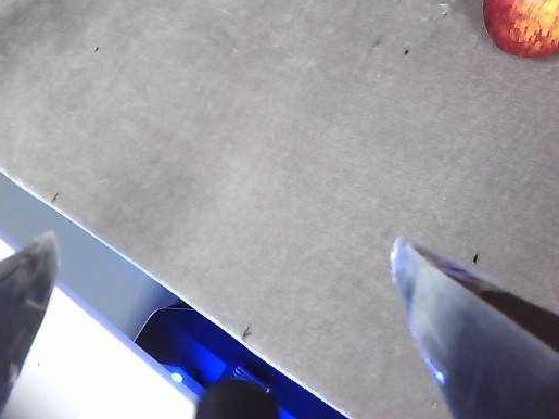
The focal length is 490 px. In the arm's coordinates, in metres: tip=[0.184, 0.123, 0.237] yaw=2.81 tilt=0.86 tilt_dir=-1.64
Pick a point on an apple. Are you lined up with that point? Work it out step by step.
Apple: at (525, 3)
Spot straight below the gripper: (325, 338)
Gap right in the picture ≈ 0.149 m
Gap up in the picture ≈ 0.190 m
Picture right, in the arm's axes = (cos(yaw), sin(yaw)) = (cos(2.81), sin(2.81)) = (-0.946, 0.326)
Picture up, in the arm's axes = (-sin(yaw), cos(yaw)) = (-0.326, -0.946)
Move = gap right × picture right + gap up × picture up = 0.149 × (-0.946, 0.326) + 0.190 × (-0.326, -0.946) = (-0.203, -0.131) m
New position = tip + move = (0.184, 0.123) + (-0.203, -0.131) = (-0.019, -0.008) m
Length of the move = √((-0.203)² + (-0.131)²) = 0.242 m
Lined up (within 0.02 m)? 0.242 ≥ 0.02, so no
